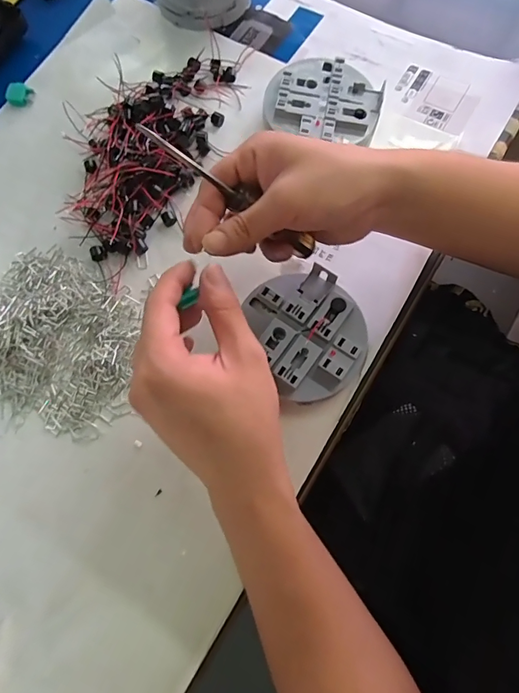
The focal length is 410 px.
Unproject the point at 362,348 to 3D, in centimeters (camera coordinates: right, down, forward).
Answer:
(7.8, 0.1, 32.0)

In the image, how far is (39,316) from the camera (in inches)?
13.03

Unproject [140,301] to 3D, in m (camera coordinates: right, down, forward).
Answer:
(-0.103, -0.040, 0.352)

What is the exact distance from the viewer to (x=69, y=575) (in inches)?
11.82

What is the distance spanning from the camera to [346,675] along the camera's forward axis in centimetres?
24.6

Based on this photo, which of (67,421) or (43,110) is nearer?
(67,421)

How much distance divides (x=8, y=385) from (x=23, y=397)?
0.017 metres

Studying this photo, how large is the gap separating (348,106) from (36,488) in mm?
406

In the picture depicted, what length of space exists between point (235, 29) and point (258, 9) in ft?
0.119

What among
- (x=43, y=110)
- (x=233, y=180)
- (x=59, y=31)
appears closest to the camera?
(x=233, y=180)

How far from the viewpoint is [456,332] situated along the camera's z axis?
21.48 inches

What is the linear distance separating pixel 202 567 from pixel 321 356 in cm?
17.2

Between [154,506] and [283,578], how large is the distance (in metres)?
0.121

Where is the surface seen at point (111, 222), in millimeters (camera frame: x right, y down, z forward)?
(-132, -111, 357)

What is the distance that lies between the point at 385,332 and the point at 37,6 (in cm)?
53.6

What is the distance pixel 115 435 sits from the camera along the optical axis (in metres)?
0.326

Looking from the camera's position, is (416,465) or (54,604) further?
(416,465)

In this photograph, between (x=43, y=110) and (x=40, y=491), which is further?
(x=43, y=110)

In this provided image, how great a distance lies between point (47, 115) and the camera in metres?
0.393

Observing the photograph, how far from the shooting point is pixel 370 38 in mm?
417

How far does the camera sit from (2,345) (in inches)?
12.81

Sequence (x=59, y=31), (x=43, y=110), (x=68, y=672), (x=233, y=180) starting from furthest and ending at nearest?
(x=59, y=31)
(x=43, y=110)
(x=68, y=672)
(x=233, y=180)

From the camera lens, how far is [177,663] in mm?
289
